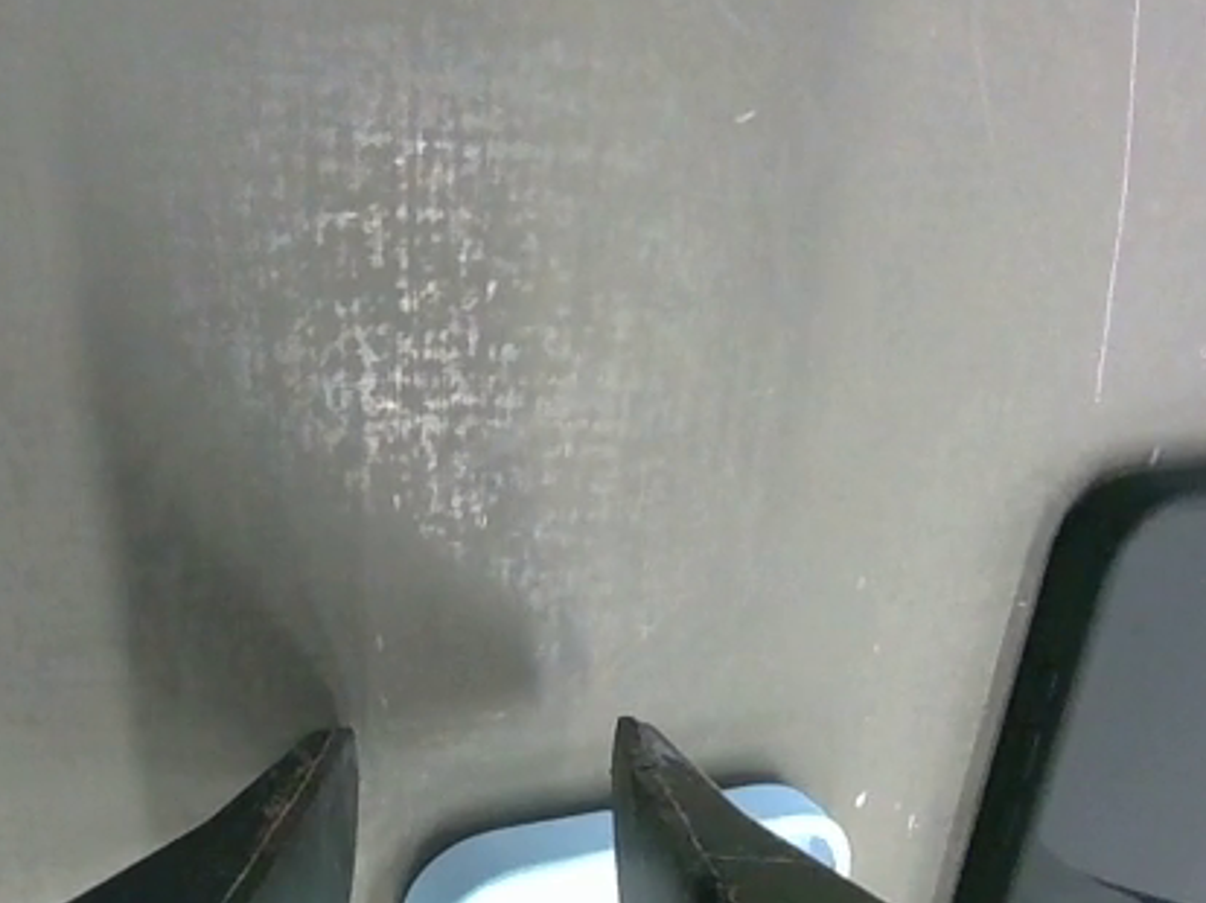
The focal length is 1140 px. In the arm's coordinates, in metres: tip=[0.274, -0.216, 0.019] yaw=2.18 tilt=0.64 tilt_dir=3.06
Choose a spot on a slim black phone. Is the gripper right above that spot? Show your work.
Slim black phone: at (1201, 584)
Spot straight below the gripper: (450, 725)
Gap right in the image: about 0.138 m
Gap up in the image: about 0.002 m
Image right, in the arm's axes = (cos(yaw), sin(yaw)) = (cos(2.18), sin(2.18)) = (-0.572, 0.820)
Image up, in the arm's axes = (-sin(yaw), cos(yaw)) = (-0.820, -0.572)
Move = gap right * image right + gap up * image up = 0.138 * (-0.572, 0.820) + 0.002 * (-0.820, -0.572) = (-0.081, 0.112) m
Target = tip + move = (0.274, -0.216) + (-0.081, 0.112) = (0.193, -0.104) m
Length of the move = sqrt((-0.081)^2 + 0.112^2) = 0.138 m
Lined up (within 0.02 m)? 0.138 >= 0.02, so no
